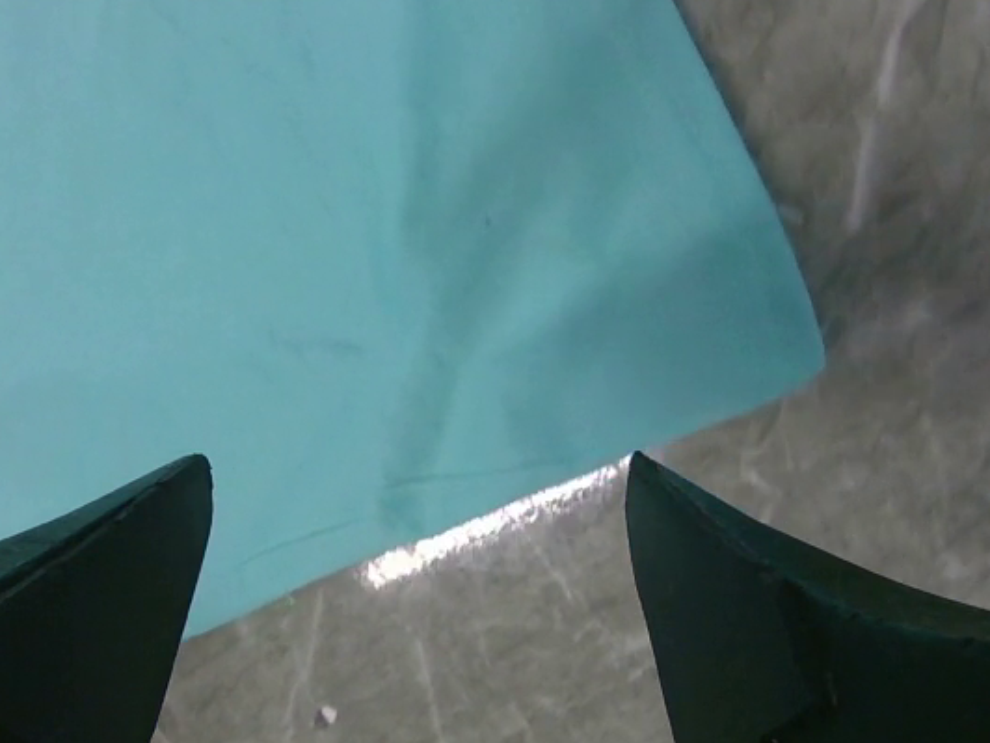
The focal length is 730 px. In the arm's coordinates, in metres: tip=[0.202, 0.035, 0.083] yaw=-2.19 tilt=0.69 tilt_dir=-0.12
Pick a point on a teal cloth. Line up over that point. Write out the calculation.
Teal cloth: pixel (399, 229)
Going straight down, the gripper lands at: (521, 381)
Error right in the image ≈ -0.039 m
Error up in the image ≈ 0.042 m
Image right, in the arm's axes = (cos(yaw), sin(yaw)) = (cos(-2.19), sin(-2.19)) = (-0.580, -0.814)
Image up, in the arm's axes = (-sin(yaw), cos(yaw)) = (0.814, -0.580)
Move = error right · image right + error up · image up = -0.039 · (-0.580, -0.814) + 0.042 · (0.814, -0.580) = (0.057, 0.007) m
Goal = tip + move = (0.202, 0.035) + (0.057, 0.007) = (0.259, 0.042) m
Length of the move = √(0.057² + 0.007²) = 0.057 m
Lined up before the move (within 0.02 m)? 0.057 ≥ 0.02, so no
